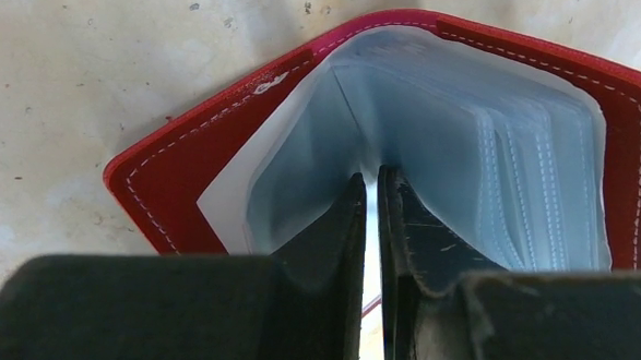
Is the red leather cover at [165, 170] positioned less than 4.4 cm from the arm's fingertips? True or false?
False.
